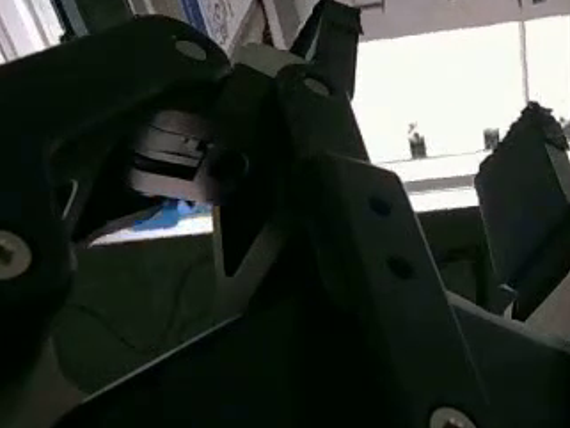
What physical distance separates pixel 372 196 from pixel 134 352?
1806 millimetres

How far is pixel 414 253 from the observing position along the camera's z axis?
0.273 ft

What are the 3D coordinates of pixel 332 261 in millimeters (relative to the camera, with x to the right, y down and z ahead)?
(6, 5, 82)

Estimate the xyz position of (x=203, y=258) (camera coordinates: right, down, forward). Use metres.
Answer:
(-0.172, 0.093, 1.596)

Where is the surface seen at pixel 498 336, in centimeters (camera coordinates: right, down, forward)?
(2.6, 1.5, 8.6)

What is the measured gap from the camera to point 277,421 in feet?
0.23

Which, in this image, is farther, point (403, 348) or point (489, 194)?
point (489, 194)

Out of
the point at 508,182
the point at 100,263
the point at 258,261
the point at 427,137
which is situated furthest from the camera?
the point at 100,263

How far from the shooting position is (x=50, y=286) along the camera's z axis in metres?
0.07

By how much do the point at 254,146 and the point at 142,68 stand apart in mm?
20

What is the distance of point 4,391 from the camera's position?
2.67 inches

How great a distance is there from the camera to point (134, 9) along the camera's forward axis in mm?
180

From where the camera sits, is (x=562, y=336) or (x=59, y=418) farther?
(x=562, y=336)

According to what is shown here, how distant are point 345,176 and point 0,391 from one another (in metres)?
0.04

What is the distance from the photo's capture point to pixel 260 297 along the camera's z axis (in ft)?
0.31

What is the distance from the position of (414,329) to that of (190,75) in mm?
49

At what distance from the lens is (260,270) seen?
9.7 centimetres

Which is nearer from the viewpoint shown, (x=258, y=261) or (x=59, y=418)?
(x=59, y=418)

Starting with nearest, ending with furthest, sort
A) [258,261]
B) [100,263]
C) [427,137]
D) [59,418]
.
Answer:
[59,418], [258,261], [427,137], [100,263]

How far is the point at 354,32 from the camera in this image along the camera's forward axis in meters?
0.14

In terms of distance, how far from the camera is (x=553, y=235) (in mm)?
121

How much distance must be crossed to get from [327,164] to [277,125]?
0.02 meters
